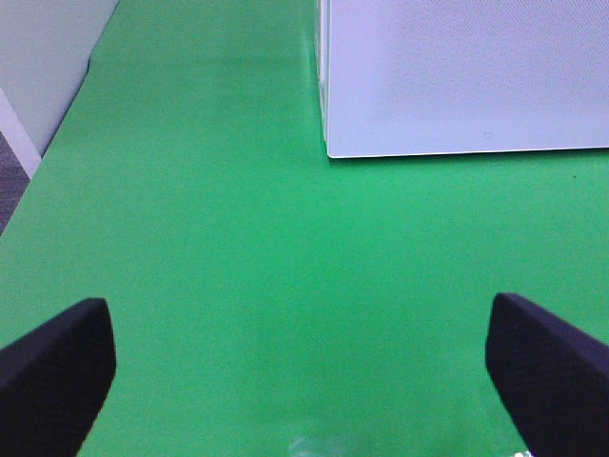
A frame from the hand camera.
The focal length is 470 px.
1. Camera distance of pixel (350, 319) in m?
0.397
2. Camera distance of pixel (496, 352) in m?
0.118
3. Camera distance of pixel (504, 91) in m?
0.472
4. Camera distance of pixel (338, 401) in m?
0.351
